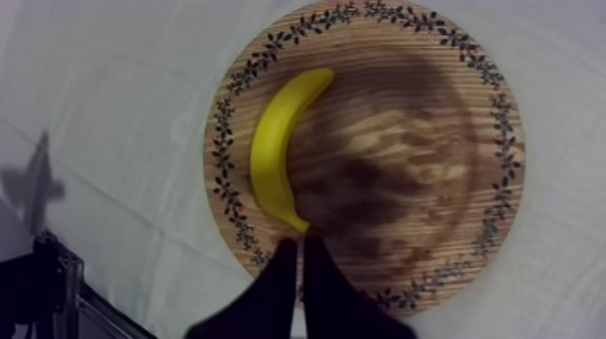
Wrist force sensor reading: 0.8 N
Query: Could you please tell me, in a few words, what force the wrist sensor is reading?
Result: 0.8 N
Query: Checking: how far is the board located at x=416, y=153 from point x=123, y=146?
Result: 32.5 cm
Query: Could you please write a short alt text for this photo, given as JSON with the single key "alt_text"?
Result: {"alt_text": "A yellow banana on a round wooden plate with a leafy border, seen from above with dark gripper fingers at the bottom edge."}
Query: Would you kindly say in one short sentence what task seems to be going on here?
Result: The gripper seems to be picking up a banana from a round wooden plate, or placing it there.
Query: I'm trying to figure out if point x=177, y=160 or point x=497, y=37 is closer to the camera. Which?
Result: Point x=497, y=37
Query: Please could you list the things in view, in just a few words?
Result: Banana, round wooden plate, white cloth, dark gripper fingers
